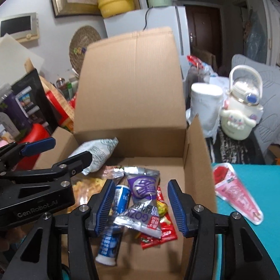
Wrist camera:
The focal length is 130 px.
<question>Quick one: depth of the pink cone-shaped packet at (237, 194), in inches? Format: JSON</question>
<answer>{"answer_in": 7}</answer>
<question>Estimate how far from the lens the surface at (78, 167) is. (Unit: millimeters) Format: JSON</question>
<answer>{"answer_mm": 116}</answer>
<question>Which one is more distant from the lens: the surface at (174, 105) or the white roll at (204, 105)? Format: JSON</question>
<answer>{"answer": "white roll at (204, 105)"}</answer>
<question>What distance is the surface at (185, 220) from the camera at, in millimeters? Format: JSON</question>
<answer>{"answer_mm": 67}</answer>
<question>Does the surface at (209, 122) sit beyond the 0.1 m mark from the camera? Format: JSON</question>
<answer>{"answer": true}</answer>
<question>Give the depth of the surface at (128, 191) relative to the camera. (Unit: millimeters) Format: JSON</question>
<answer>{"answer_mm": 211}</answer>
